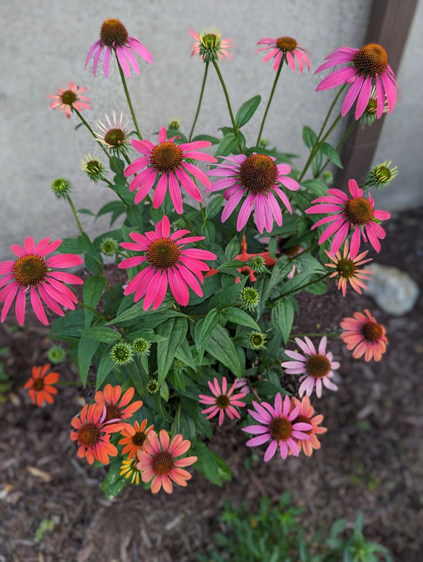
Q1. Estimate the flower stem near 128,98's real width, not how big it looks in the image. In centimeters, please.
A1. The flower stem near 128,98: about 0.4 cm.

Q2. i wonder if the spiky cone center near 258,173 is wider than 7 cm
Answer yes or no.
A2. no

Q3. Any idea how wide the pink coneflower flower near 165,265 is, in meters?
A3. About 0.093 m across.

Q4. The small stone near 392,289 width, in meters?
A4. I'd estimate 0.098 m.

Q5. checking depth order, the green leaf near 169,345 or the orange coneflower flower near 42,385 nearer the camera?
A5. The green leaf is closest.

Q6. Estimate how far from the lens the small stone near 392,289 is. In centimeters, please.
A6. Its depth is about 131.9 cm.

